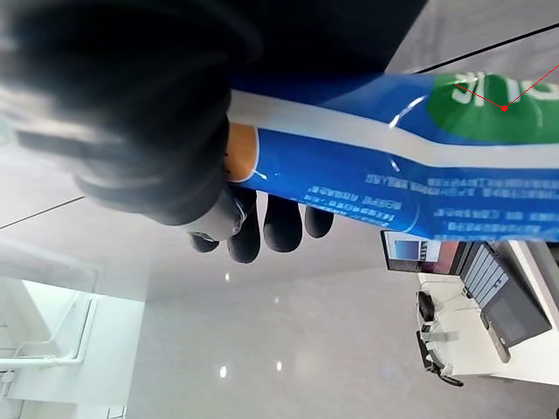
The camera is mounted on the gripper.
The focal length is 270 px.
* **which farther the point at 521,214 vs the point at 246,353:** The point at 246,353.
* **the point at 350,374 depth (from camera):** 3.9 ft.
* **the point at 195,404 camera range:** 4.5 ft.
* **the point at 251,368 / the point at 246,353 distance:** 0.2 ft.
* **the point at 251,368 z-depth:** 4.4 ft.
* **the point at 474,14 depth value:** 1.2 ft.
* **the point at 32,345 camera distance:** 5.7 ft.
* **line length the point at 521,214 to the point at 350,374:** 4.4 ft.
